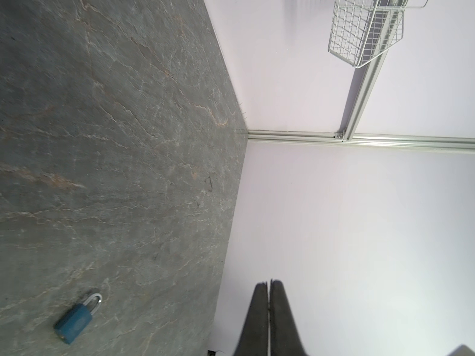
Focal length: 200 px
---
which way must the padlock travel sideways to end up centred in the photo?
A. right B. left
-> A
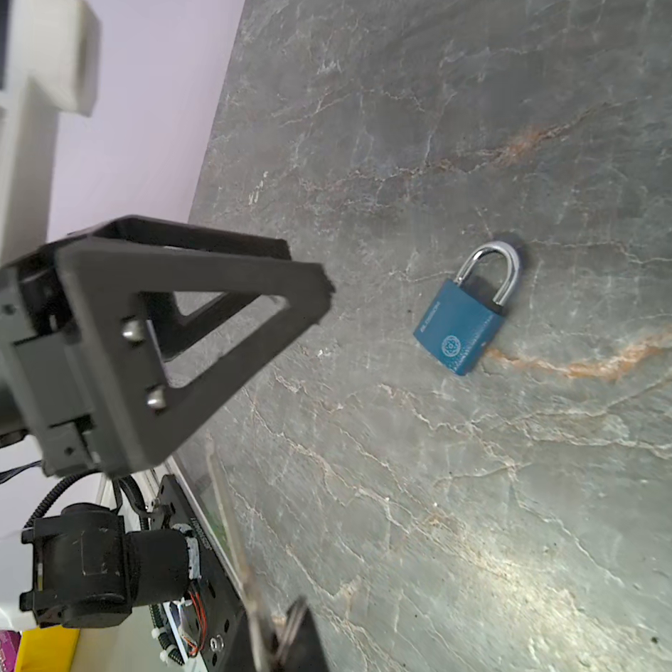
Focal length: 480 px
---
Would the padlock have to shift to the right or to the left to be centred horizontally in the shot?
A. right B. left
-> B
